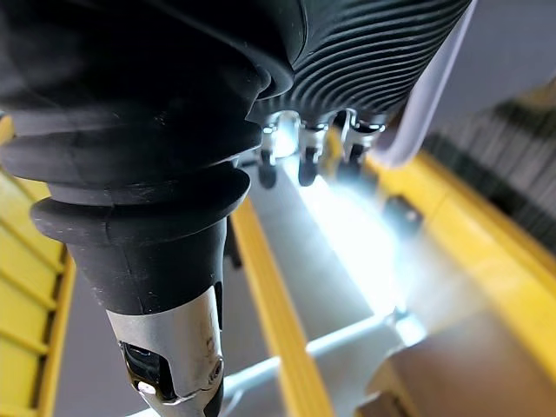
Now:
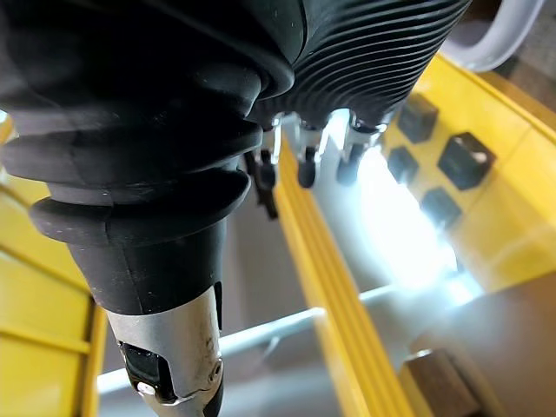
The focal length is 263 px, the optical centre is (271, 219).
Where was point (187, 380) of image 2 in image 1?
on the gripper
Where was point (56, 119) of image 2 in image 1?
on the gripper
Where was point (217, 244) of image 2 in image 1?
on the gripper
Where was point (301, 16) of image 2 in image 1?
on the gripper
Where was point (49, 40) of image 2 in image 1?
on the gripper
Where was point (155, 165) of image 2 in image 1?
on the gripper
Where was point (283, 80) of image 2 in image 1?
on the gripper
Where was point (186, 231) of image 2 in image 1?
on the gripper
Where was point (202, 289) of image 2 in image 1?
on the gripper
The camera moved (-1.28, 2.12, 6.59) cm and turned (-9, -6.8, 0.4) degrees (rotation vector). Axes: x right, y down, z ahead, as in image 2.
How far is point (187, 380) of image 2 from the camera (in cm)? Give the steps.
Same point in image 1: it moves with the camera, so can't triangulate
Depth ~ 9.3 cm
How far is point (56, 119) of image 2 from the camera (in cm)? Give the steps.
Same point in image 1: it moves with the camera, so can't triangulate
Depth ~ 4.7 cm
